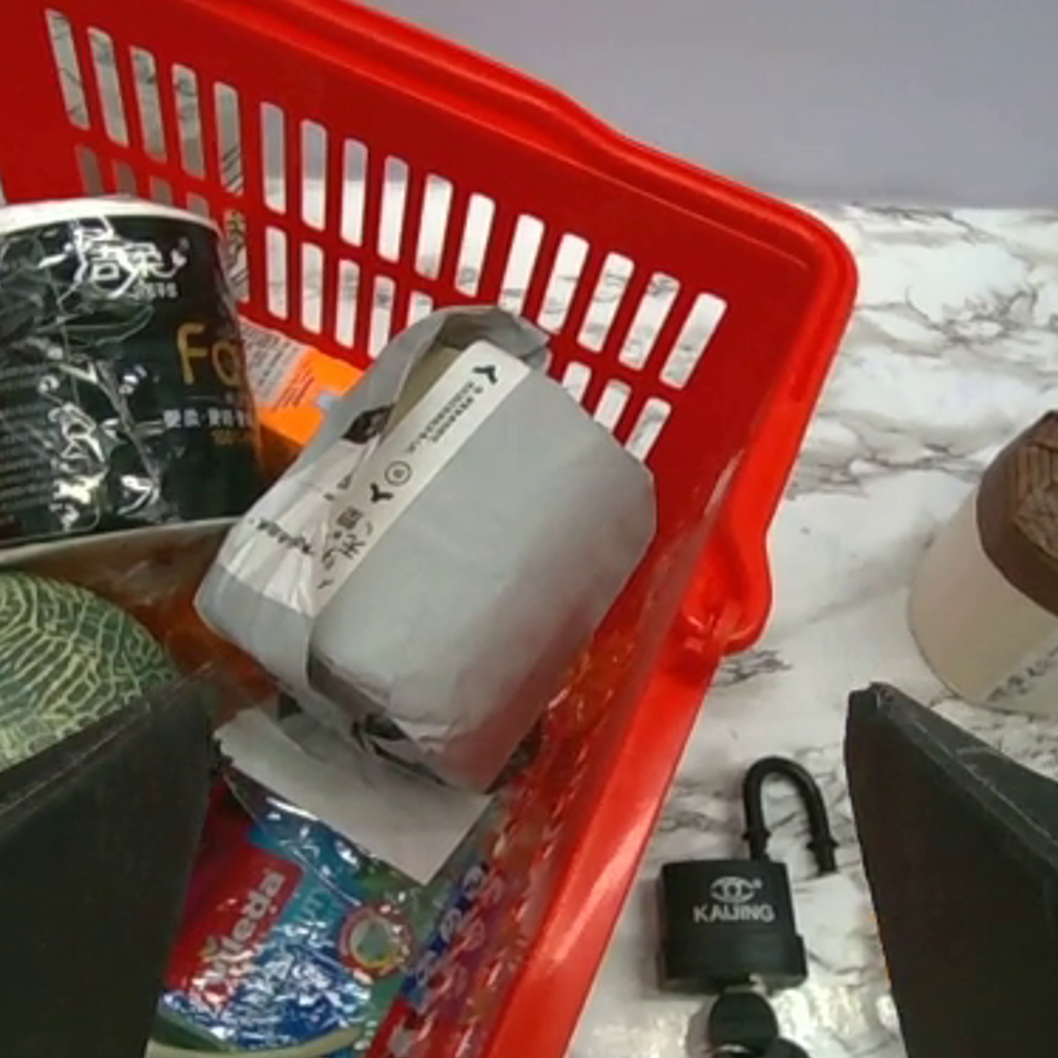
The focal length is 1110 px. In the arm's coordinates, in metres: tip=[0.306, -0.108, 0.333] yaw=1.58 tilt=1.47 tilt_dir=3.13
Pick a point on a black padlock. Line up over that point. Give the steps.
Black padlock: at (728, 912)
Spot straight below the gripper: (422, 1043)
Offset right in the picture ≈ 0.120 m
Offset up in the picture ≈ 0.065 m
Picture right, in the arm's axes = (cos(yaw), sin(yaw)) = (cos(1.58), sin(1.58)) = (-0.009, 1.000)
Picture up, in the arm's axes = (-sin(yaw), cos(yaw)) = (-1.000, -0.009)
Move = offset right × picture right + offset up × picture up = 0.120 × (-0.009, 1.000) + 0.065 × (-1.000, -0.009) = (-0.066, 0.119) m
Goal = tip + move = (0.306, -0.108) + (-0.066, 0.119) = (0.240, 0.011) m
Distance to move = √((-0.066)² + 0.119²) = 0.136 m
Lined up before moving (within 0.02 m)? 0.136 ≥ 0.02, so no
